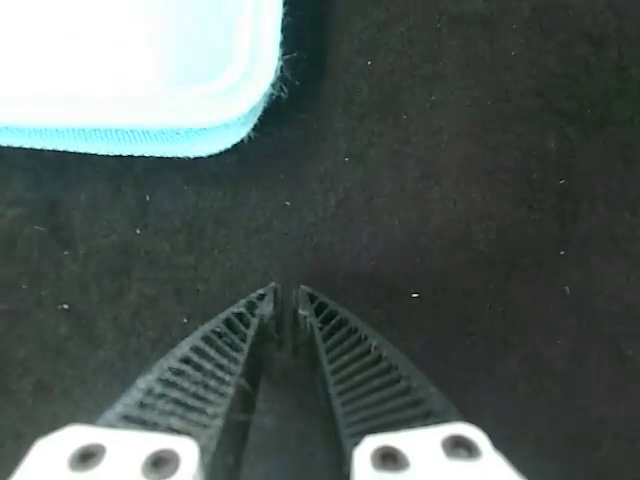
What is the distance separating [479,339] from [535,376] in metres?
0.02

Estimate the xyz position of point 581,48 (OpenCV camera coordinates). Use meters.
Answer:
(0.090, -0.068, 0.161)

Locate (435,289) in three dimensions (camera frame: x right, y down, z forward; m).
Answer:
(0.036, 0.016, 0.150)

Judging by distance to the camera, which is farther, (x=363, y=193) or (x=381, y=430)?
(x=363, y=193)

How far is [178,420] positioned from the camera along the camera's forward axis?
0.279ft

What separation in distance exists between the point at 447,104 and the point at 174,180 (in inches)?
3.90

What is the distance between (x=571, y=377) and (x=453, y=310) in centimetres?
4.8

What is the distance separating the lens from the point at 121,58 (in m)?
0.15

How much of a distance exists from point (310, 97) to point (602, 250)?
0.12 meters

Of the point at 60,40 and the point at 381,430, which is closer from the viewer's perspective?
the point at 381,430

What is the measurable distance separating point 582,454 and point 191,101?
173 millimetres

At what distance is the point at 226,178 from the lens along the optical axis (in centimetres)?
15.4

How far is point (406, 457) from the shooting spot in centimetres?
7.6

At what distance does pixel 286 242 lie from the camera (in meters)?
0.15

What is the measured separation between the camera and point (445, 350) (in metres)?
0.15

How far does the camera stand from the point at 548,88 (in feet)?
0.53

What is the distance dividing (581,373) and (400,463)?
0.11 metres

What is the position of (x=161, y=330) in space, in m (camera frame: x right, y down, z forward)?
(-0.055, 0.030, 0.150)

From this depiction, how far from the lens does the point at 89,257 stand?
15.1 cm

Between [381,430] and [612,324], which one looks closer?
[381,430]

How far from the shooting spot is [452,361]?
15.0 centimetres
